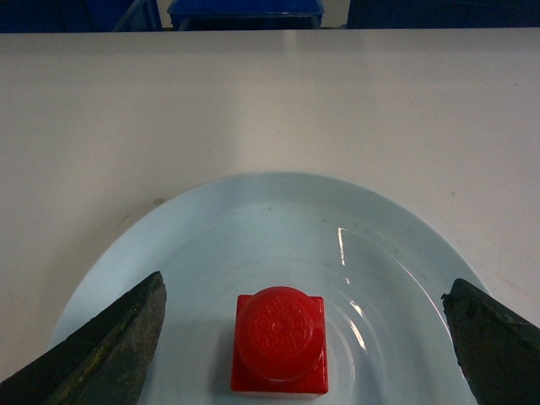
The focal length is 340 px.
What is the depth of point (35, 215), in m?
0.18
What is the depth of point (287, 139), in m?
0.22
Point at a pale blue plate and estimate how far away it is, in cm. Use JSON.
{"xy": [252, 229], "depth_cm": 17.4}
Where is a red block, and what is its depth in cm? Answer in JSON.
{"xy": [279, 342], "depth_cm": 9.5}
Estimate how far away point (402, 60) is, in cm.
26.6
